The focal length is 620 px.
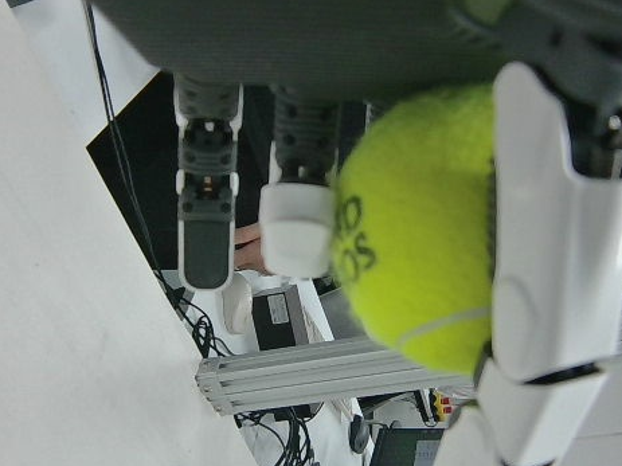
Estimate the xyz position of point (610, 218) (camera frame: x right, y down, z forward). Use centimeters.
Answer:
(3.8, -0.2, 7.9)

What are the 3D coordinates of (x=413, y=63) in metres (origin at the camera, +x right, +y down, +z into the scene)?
(0.015, -0.025, 0.093)

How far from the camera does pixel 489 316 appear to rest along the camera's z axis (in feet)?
0.35

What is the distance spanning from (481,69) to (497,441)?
0.06 m

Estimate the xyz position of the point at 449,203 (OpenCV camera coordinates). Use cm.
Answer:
(2.4, -0.5, 10.6)

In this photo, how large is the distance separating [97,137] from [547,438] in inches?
29.87

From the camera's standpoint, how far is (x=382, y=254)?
114mm

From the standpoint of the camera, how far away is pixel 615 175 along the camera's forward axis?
0.08 meters

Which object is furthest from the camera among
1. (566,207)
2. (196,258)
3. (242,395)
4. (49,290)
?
(242,395)

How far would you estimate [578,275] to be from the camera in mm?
82

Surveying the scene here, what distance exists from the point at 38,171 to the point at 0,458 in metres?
0.22

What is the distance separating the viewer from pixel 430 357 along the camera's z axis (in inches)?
4.56

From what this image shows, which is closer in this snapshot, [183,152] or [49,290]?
[183,152]

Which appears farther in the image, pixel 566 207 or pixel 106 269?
pixel 106 269

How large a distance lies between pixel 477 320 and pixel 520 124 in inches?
1.59

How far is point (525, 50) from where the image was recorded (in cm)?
7.8

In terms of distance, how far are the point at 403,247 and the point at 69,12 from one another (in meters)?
0.74

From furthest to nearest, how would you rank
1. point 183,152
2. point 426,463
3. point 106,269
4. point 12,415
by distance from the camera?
1. point 426,463
2. point 106,269
3. point 12,415
4. point 183,152

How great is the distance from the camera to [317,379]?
26.12 inches

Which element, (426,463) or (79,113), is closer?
(79,113)

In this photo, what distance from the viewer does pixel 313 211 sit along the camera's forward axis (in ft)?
0.44

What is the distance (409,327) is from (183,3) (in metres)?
0.07

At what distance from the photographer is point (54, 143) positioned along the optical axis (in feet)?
1.74
